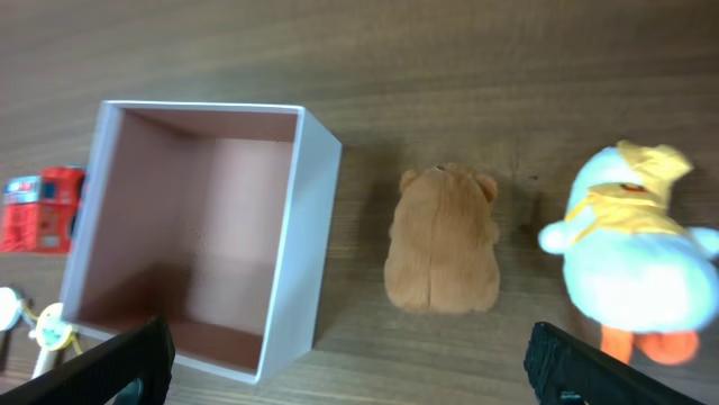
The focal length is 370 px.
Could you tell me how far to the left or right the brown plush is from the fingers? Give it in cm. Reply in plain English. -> 5.2 centimeters to the right to line up with the brown plush.
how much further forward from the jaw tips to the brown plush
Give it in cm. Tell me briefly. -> About 11.7 centimeters.
